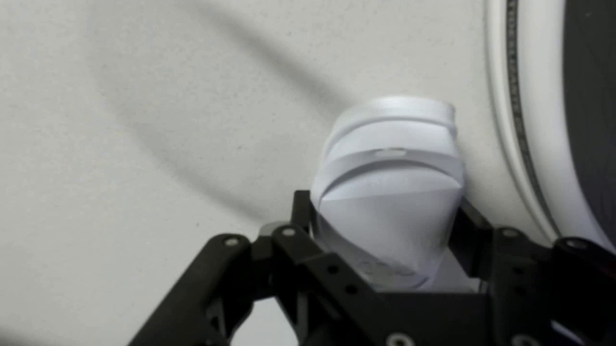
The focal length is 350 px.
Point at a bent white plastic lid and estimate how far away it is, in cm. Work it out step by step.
Pixel: (388, 186)
Opposite edges: (320, 168), (456, 209)
Size in pixels = √((456 - 320)² + (209 - 168)²) = 142 px
True size ≈ 5.7 cm
Distance = focal length × true size / size in pixels = 350 × 5.7 / 142 = 14.0 cm
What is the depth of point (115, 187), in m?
0.168
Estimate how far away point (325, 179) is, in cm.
13.6
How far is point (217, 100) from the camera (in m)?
0.149
